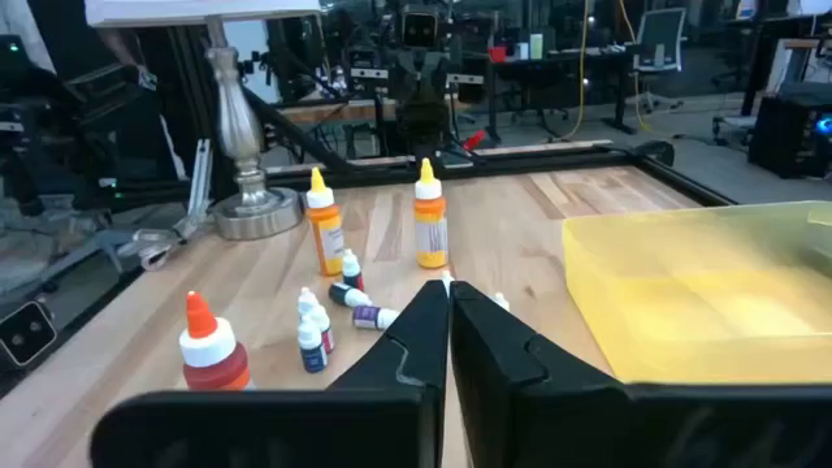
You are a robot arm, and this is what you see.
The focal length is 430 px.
can u tell if the yellow tray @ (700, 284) is left or right of gripper
Answer:
right
By how much should the gripper move forward to bring its tips level with the yellow tray?
Answer:
0.264 m
